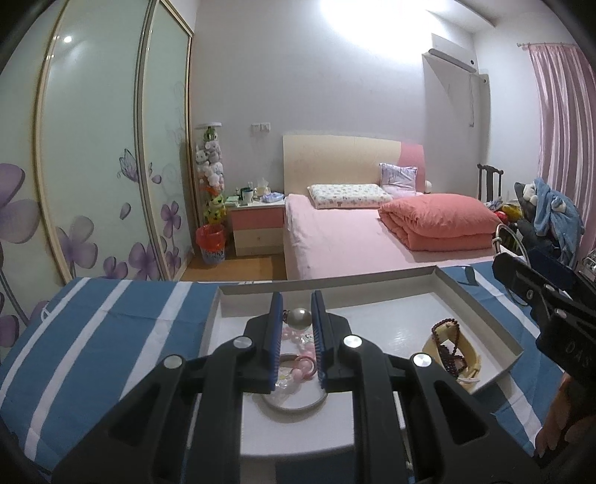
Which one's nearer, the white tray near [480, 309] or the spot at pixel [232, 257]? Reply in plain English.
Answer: Looks like the white tray near [480, 309].
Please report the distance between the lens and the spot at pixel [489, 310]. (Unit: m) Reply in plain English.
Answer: Roughly 0.25m from the viewpoint.
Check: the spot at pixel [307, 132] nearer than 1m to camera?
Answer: no
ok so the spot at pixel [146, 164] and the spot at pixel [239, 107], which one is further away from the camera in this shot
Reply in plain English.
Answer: The spot at pixel [239, 107], it's more distant.
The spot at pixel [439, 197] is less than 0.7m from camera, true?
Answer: no
